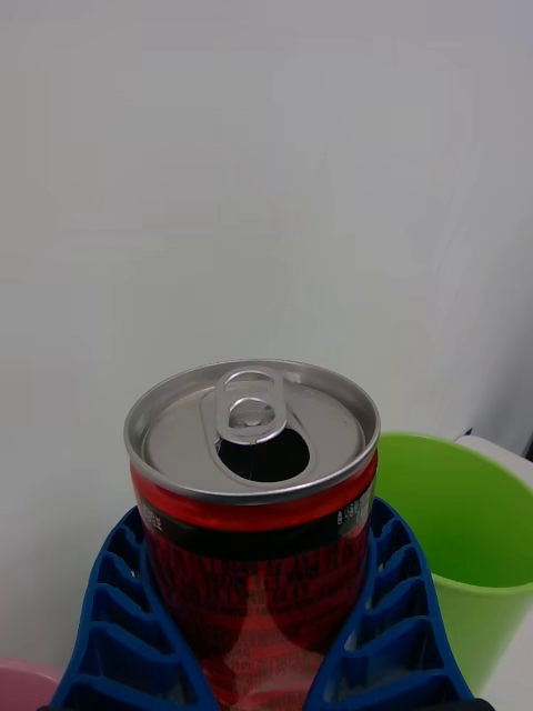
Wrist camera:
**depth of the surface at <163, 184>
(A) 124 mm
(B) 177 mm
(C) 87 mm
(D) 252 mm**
D

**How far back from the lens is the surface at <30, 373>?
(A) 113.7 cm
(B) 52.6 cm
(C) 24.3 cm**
C

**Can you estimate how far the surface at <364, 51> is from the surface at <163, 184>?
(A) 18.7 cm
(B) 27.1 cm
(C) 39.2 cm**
A

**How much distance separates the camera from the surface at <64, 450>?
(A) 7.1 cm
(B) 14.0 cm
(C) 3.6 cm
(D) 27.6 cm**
D

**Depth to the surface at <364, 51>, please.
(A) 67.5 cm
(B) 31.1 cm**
B

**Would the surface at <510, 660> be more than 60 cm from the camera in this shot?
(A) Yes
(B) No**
B

